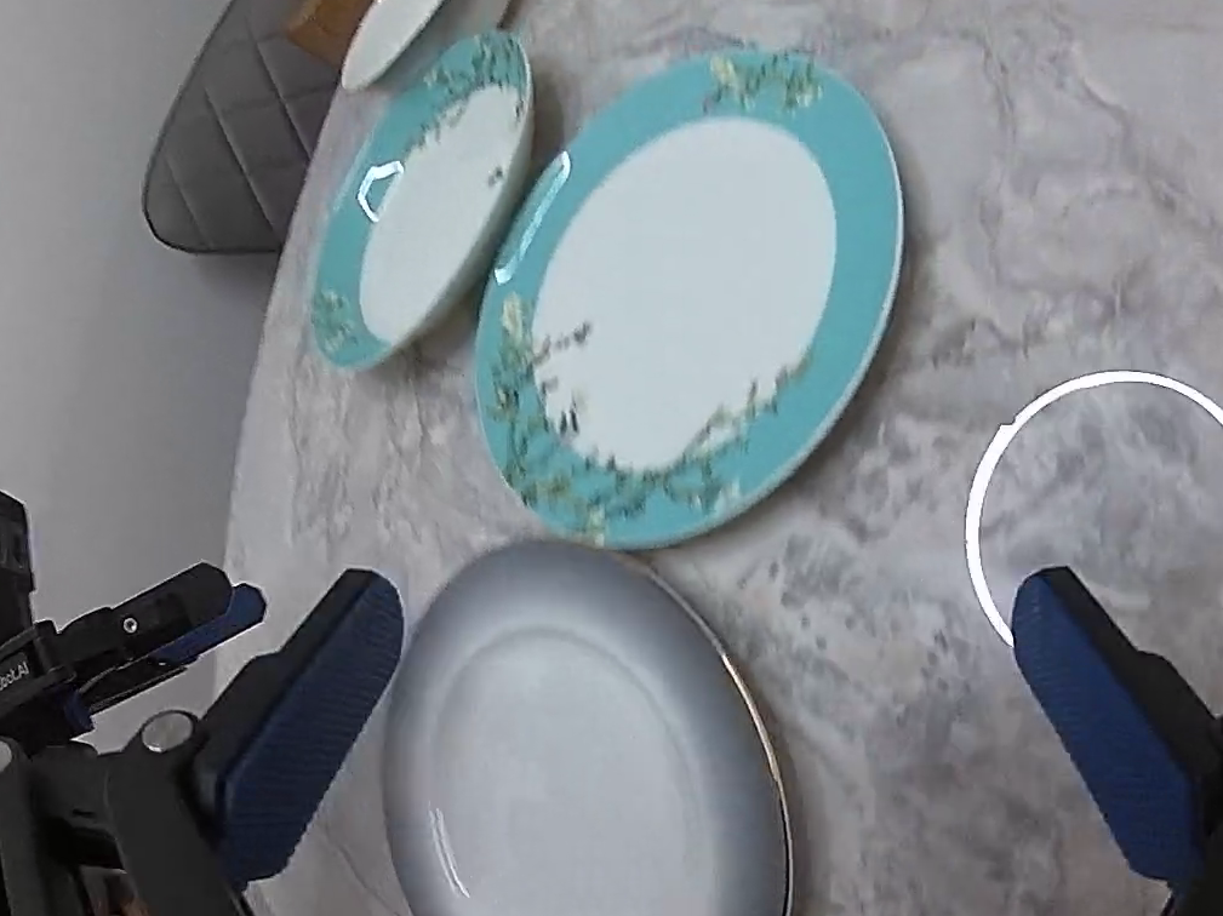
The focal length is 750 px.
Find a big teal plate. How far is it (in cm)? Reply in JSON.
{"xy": [691, 290], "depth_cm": 28.5}
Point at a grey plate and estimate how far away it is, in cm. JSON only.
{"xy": [583, 786], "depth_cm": 24.3}
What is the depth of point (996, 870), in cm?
15.3
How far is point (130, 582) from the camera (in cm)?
74.6
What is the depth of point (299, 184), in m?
0.921
